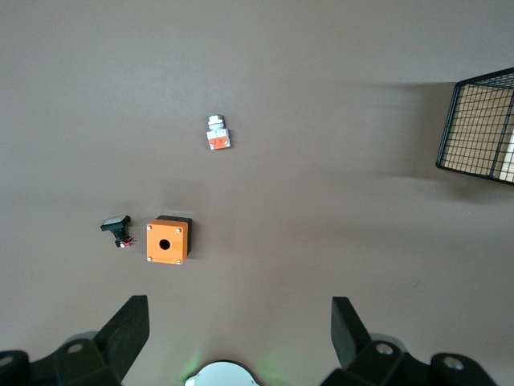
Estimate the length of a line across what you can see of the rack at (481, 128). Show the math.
True size ≈ 16.5 cm
Opposite edges: (475, 77), (475, 175)
Size in the image = 175 − 77 = 98 px
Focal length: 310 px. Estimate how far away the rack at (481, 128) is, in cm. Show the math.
Distance from the camera = focal length × true size / size in the image = 310 × 16.5 / 98 = 52.2 cm
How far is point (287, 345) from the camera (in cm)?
70.0
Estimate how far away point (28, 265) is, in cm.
69.5
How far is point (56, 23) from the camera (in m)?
0.58
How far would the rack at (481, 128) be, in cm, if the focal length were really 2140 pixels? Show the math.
Distance from the camera = focal length × true size / size in the image = 2140 × 16.5 / 98 = 360.3 cm
